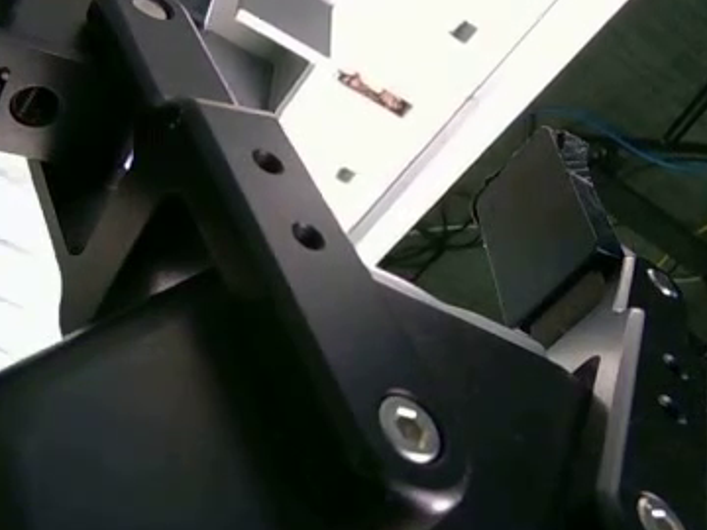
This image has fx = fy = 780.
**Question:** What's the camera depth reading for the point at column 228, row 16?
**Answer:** It's roughly 28.3 cm from the lens.

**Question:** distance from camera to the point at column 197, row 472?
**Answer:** Roughly 6.7 cm from the viewpoint.

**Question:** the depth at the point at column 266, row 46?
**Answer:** That's 29.2 cm.

